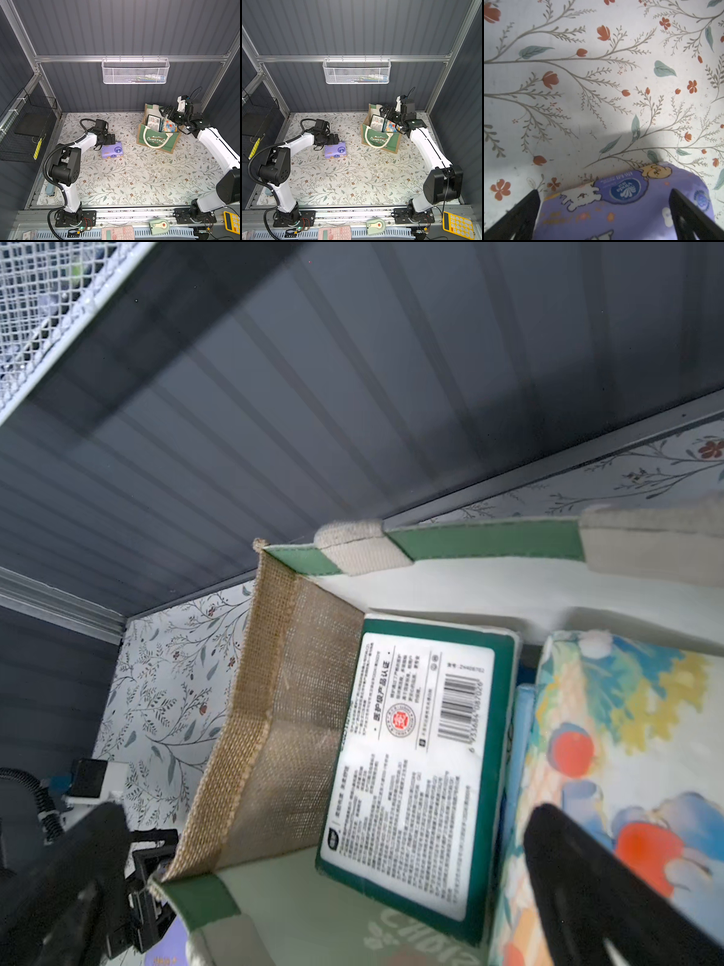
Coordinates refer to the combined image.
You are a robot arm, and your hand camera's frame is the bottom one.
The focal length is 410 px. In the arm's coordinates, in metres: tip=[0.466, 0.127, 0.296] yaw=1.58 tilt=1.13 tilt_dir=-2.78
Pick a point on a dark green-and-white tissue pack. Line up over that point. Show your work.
Dark green-and-white tissue pack: at (421, 773)
Going straight down, the gripper lands at: (502, 847)
Gap right in the image ≈ -0.032 m
Gap up in the image ≈ 0.031 m
Image right, in the arm's axes = (cos(yaw), sin(yaw)) = (cos(1.58), sin(1.58)) = (-0.009, 1.000)
Image up, in the arm's axes = (-sin(yaw), cos(yaw)) = (-1.000, -0.009)
Move = gap right × image right + gap up × image up = -0.032 × (-0.009, 1.000) + 0.031 × (-1.000, -0.009) = (-0.031, -0.032) m
Target = tip + move = (0.466, 0.127) + (-0.031, -0.032) = (0.435, 0.095) m
Length of the move = √((-0.031)² + (-0.032)²) = 0.045 m
Lined up before the move (within 0.02 m)? 0.045 ≥ 0.02, so no
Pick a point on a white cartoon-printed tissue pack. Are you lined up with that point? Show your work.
White cartoon-printed tissue pack: at (680, 741)
Going straight down, the gripper lands at: (502, 847)
Gap right in the image ≈ 0.076 m
Gap up in the image ≈ 0.029 m
Image right, in the arm's axes = (cos(yaw), sin(yaw)) = (cos(1.58), sin(1.58)) = (-0.009, 1.000)
Image up, in the arm's axes = (-sin(yaw), cos(yaw)) = (-1.000, -0.009)
Move = gap right × image right + gap up × image up = 0.076 × (-0.009, 1.000) + 0.029 × (-1.000, -0.009) = (-0.030, 0.076) m
Target = tip + move = (0.466, 0.127) + (-0.030, 0.076) = (0.436, 0.203) m
Length of the move = √((-0.030)² + 0.076²) = 0.082 m
Lined up (within 0.02 m)? 0.082 ≥ 0.02, so no
